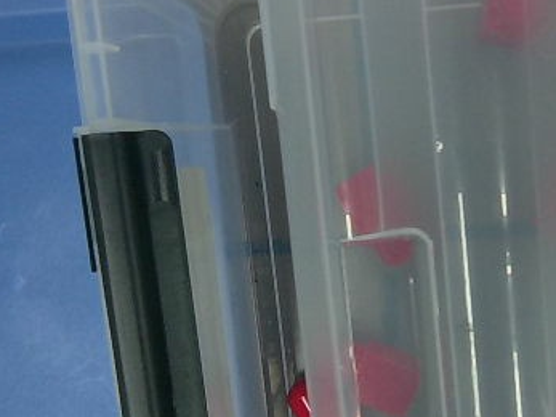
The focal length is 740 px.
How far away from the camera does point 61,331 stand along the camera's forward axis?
0.469m

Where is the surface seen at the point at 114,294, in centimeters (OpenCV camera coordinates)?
(-5.3, 2.8, 25.1)

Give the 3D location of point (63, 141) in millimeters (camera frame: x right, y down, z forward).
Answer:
(-124, -38, 458)

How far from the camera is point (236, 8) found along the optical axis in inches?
17.25

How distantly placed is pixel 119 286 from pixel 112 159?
4.1 cm

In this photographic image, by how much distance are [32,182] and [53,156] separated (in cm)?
2.0

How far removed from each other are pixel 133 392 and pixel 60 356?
0.781ft

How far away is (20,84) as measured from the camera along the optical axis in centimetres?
45.9

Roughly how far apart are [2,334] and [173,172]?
26.6cm

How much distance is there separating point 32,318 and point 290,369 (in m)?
0.159

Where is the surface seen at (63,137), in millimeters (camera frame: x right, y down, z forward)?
(-124, -41, 458)

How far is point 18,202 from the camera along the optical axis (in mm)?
465

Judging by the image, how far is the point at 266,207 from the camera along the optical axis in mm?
448

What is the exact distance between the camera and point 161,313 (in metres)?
0.253

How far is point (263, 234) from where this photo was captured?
0.449m

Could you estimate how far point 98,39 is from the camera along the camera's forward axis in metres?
0.260

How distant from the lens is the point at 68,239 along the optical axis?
46.3 cm
